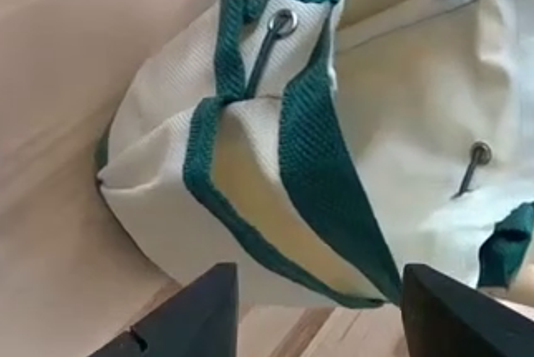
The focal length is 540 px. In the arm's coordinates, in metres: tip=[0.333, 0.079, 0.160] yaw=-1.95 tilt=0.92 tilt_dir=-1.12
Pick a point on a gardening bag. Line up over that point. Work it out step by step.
Gardening bag: pixel (402, 115)
Going straight down, the gripper lands at: (51, 325)
Offset right in the image ≈ 0.130 m
Offset up in the image ≈ 0.103 m
Image right, in the arm's axes = (cos(yaw), sin(yaw)) = (cos(-1.95), sin(-1.95)) = (-0.370, -0.929)
Image up, in the arm's axes = (-sin(yaw), cos(yaw)) = (0.929, -0.370)
Move = offset right · image right + offset up · image up = 0.130 · (-0.370, -0.929) + 0.103 · (0.929, -0.370) = (0.048, -0.159) m
New position = tip + move = (0.333, 0.079) + (0.048, -0.159) = (0.381, -0.080) m
Distance to move = √(0.048² + (-0.159)²) = 0.166 m
Lined up before moving (within 0.02 m)? 0.166 ≥ 0.02, so no
